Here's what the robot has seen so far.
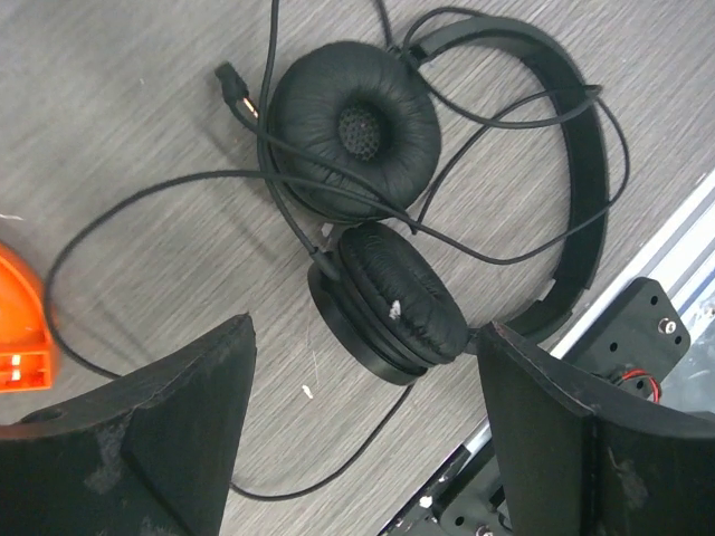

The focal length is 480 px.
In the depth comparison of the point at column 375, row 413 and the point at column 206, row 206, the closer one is the point at column 206, row 206.
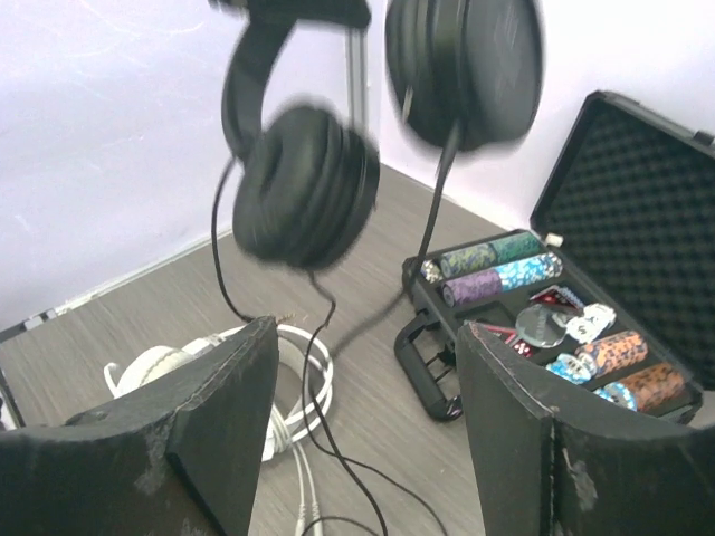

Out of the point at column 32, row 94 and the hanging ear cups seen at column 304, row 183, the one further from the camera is the point at column 32, row 94.
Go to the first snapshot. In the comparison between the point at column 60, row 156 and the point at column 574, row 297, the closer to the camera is the point at column 60, row 156.
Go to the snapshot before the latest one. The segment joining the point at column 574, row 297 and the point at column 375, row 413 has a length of 123 mm.
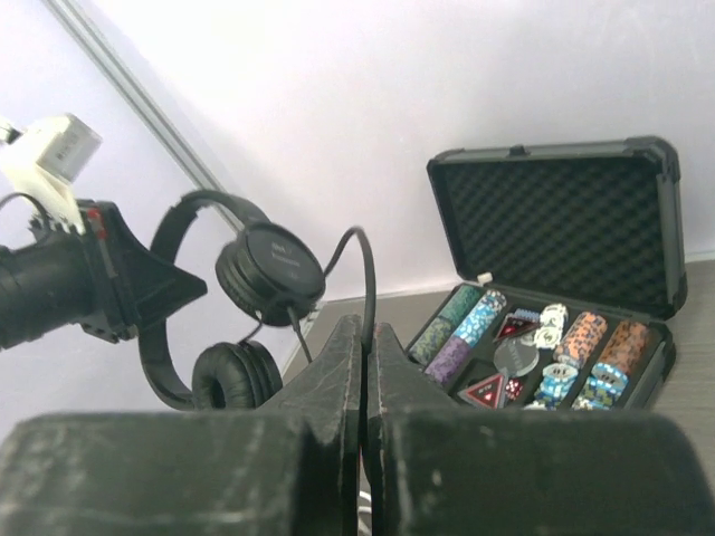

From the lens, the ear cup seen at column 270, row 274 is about 301 mm away.
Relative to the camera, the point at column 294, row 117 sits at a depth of 797 mm.
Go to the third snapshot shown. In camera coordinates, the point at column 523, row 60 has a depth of 595 mm.
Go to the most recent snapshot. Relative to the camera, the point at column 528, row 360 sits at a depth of 602 mm.
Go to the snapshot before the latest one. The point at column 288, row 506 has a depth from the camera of 474 mm.
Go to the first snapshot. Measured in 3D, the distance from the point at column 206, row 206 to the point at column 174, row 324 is 52 mm.
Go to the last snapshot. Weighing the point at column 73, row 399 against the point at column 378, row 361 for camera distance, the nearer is the point at column 378, row 361.
